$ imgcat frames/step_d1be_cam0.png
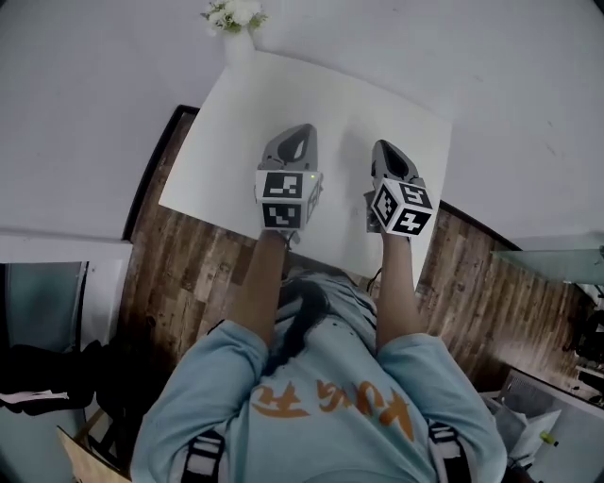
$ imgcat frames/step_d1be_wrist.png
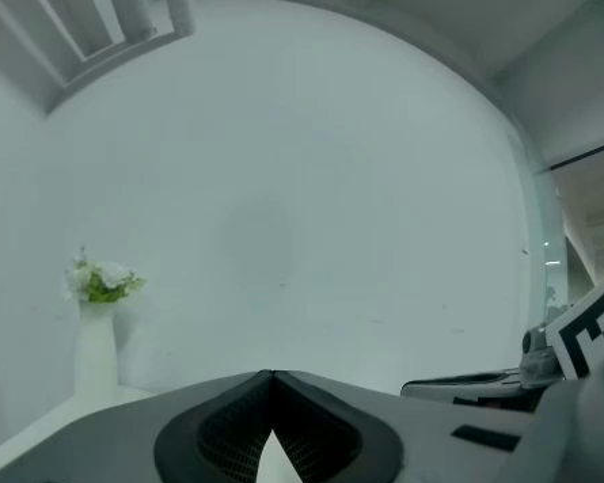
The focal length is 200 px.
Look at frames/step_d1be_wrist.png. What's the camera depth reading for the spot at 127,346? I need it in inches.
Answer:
13.7
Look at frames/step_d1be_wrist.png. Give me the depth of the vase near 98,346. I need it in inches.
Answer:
9.0
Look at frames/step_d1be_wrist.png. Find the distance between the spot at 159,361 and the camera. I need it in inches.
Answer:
14.4
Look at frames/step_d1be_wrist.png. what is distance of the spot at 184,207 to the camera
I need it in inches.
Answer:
18.3
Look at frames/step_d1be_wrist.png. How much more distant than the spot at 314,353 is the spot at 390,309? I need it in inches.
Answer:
3.3
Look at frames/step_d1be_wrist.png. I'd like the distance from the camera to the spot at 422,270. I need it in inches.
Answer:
24.1
